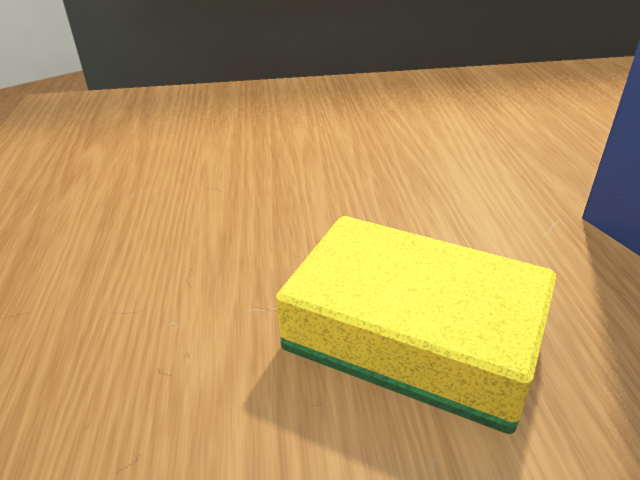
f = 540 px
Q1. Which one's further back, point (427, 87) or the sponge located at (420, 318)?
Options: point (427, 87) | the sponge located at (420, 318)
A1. point (427, 87)

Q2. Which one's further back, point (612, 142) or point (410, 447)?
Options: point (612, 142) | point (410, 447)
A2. point (612, 142)

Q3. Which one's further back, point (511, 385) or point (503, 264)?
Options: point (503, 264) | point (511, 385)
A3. point (503, 264)

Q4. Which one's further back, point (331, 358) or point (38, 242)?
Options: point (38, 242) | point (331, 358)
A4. point (38, 242)

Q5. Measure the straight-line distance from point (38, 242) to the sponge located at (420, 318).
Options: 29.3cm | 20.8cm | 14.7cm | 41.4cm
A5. 20.8cm

